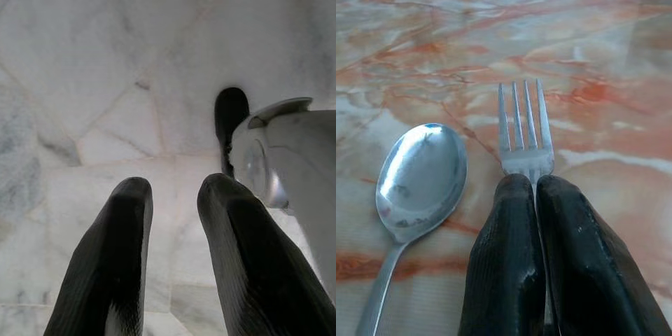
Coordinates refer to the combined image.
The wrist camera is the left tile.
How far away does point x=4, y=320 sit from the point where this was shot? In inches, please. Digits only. 32.5
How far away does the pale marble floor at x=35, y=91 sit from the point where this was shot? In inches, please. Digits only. 25.5
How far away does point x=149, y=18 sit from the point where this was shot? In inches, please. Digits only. 23.3
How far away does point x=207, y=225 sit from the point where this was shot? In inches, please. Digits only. 3.7
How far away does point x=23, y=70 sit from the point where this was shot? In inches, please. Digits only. 25.2
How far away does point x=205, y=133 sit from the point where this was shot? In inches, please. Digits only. 25.0
